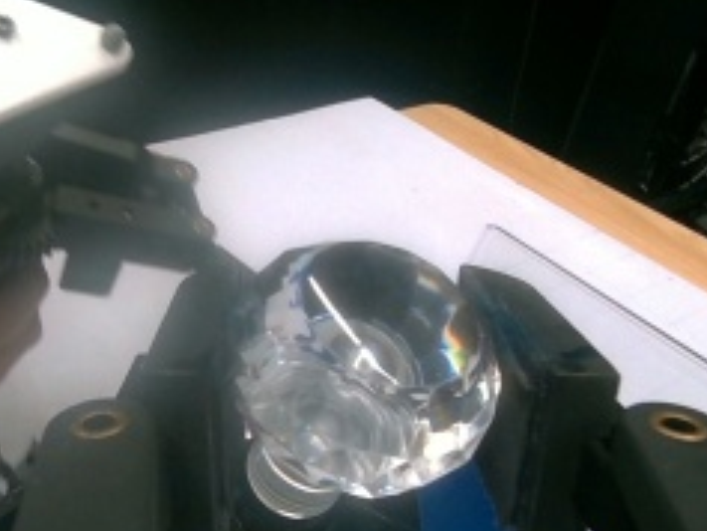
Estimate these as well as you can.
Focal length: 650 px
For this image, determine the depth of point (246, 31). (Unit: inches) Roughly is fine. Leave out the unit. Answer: 39
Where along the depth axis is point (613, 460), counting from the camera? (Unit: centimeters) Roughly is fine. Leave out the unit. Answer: 7
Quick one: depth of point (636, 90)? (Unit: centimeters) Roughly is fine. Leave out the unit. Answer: 156
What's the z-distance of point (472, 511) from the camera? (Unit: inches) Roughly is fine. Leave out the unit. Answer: 10
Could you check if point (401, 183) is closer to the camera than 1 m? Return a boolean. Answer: True
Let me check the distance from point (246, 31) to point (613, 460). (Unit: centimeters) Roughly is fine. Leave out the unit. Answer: 100
